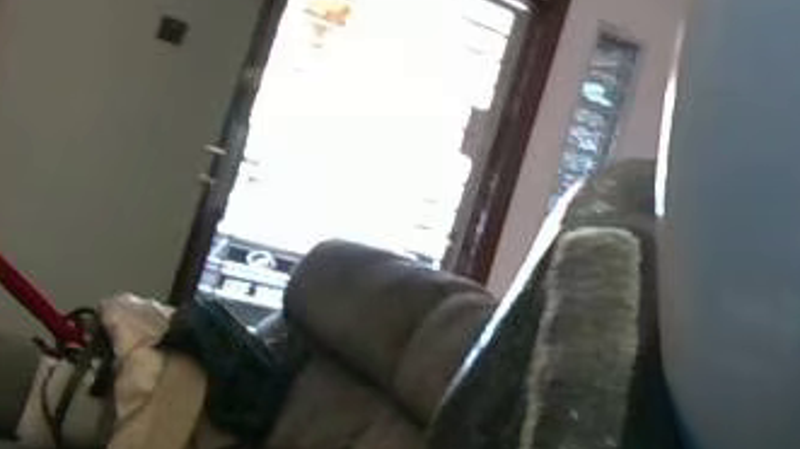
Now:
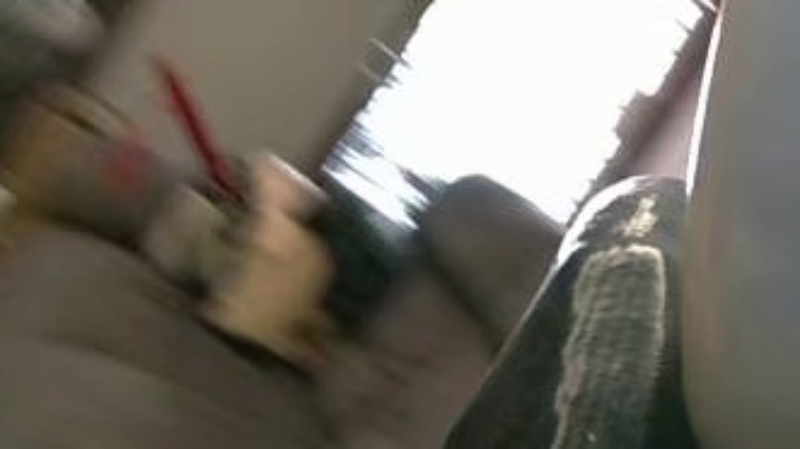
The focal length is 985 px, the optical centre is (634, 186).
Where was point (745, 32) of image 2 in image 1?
moved
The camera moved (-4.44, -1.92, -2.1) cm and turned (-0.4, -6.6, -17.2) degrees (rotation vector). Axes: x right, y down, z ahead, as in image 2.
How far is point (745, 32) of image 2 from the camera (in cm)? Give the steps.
In image 1: it moved, so can't triangulate
Estimated depth ≈ 6.1 cm
